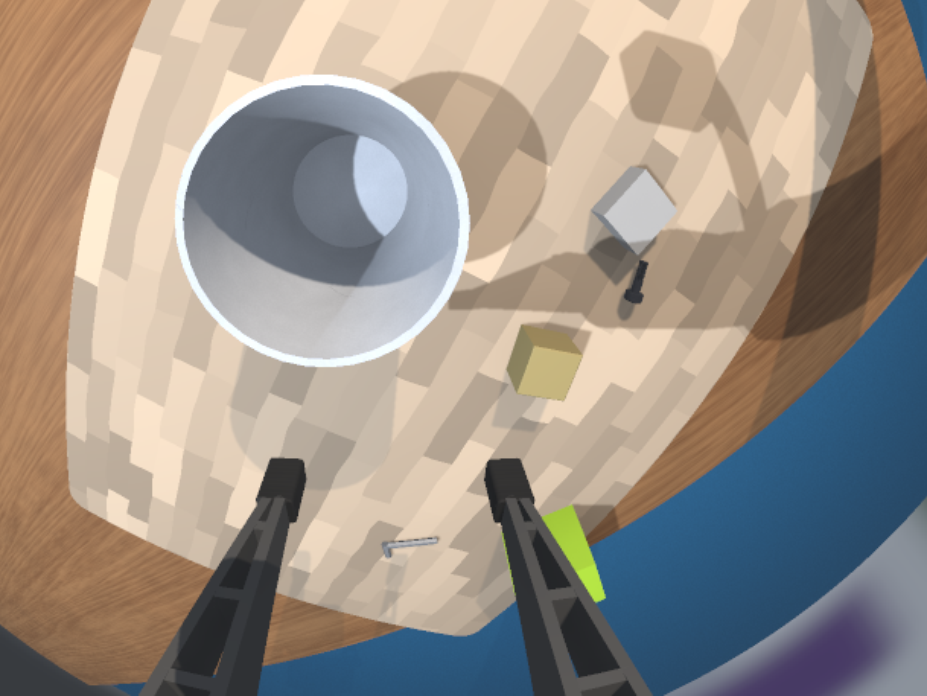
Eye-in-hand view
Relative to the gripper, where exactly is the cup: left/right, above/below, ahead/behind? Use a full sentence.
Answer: Seen from the gripper's frame, the fingertips reach the cup by moving 1.5 inches to the left, 2.1 inches up and 4.8 inches forward.
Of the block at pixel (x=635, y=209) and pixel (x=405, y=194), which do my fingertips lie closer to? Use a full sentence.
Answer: Between the block at pixel (x=635, y=209) and pixel (x=405, y=194), the end effector is closest to pixel (x=405, y=194).
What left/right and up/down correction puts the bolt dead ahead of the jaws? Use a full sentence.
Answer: Aligning the claw with the bolt in the tool frame takes 5.4 inches to the right and 0.9 inches up.
